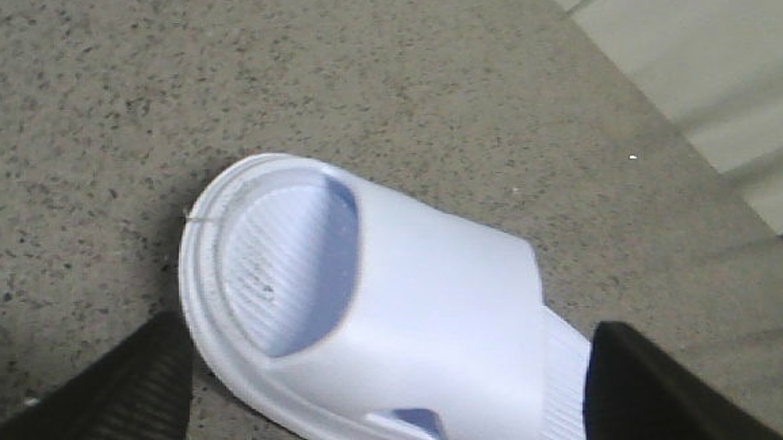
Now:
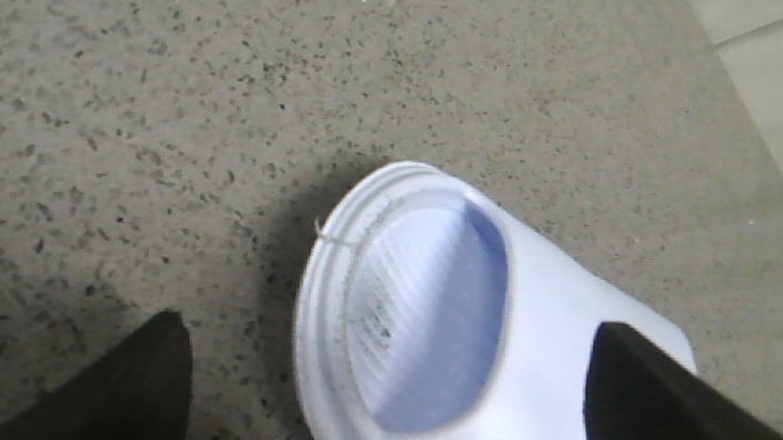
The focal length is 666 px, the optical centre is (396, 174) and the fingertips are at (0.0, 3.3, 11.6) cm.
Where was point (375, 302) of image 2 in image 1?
[253, 265]
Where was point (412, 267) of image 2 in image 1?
[285, 236]
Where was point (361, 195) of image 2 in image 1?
[220, 183]
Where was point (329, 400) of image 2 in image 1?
[219, 340]
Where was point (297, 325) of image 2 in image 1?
[181, 290]
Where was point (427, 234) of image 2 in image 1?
[296, 208]
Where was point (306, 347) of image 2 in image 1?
[191, 304]
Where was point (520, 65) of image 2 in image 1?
[372, 62]
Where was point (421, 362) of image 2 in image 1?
[308, 309]
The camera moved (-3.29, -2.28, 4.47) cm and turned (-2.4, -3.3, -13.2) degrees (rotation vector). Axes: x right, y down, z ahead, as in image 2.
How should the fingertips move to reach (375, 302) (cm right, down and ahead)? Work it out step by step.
Same point in image 1: (253, 265)
Lens distortion: small
With the camera's turn undone = (253, 265) rotated by (2.4, 3.3, 13.2) degrees = (279, 206)
Parallax in x = 279 - 375 = -96 px
Pixels from centre = 279 - 396 = -117 px
Depth = (focal length * move right - pixels from centre * move ahead) / parallax = (666 * (-3.29) - (-117) * 4.47) / (-96) = (-2191.14 - (-522.99)) / (-96) = -1668.15 / (-96) = 17.4 cm
Right of the camera = (x - centre x) * depth / focal length = (375 - 396) * 17.4 / 666 = -0.5 cm
Down from the camera = (y - centre y) * depth / focal length = (302 - 174) * 17.4 / 666 = 3.3 cm
Offset = (right, down, depth) - fingertips = (-0.5, 3.3, 17.4) - (0.0, 3.3, 11.6) = (-0.5, 0.0, 5.8) cm
Is that point where the fingertips would close? no
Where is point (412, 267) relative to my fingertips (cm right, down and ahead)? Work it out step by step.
Same point in image 1: (285, 236)
Lens distortion: small
With the camera's turn undone = (285, 236) rotated by (2.4, 3.3, 13.2) degrees = (316, 185)
Parallax in x = 316 - 412 = -96 px
Pixels from centre = 316 - 396 = -80 px
Depth = (focal length * move right - pixels from centre * move ahead) / parallax = (666 * (-3.29) - (-80) * 4.47) / (-96) = (-2191.14 - (-357.6)) / (-96) = -1833.54 / (-96) = 19.1 cm
Right of the camera = (x - centre x) * depth / focal length = (412 - 396) * 19.1 / 666 = 0.5 cm
Down from the camera = (y - centre y) * depth / focal length = (267 - 174) * 19.1 / 666 = 2.7 cm
Offset = (right, down, depth) - fingertips = (0.5, 2.7, 19.1) - (0.0, 3.3, 11.6) = (0.5, -0.6, 7.5) cm
Is that point where the fingertips would close? no
